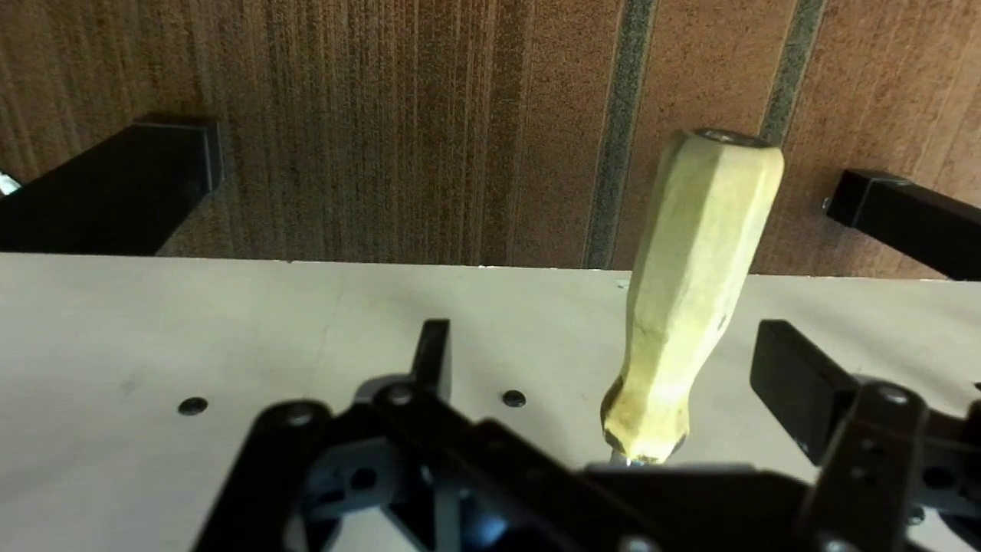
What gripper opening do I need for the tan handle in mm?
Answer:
34
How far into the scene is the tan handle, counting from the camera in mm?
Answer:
163
